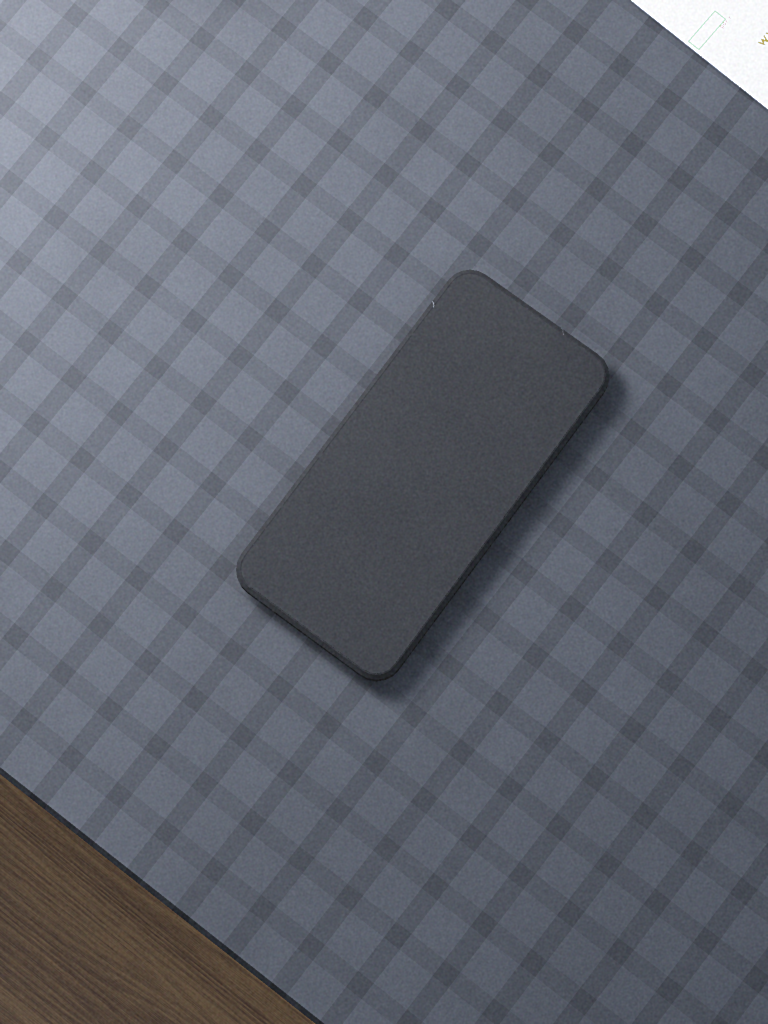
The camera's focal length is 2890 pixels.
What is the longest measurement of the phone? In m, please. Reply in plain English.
Best guess, 0.145 m.
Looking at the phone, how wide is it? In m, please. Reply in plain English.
Roughly 0.070 m.
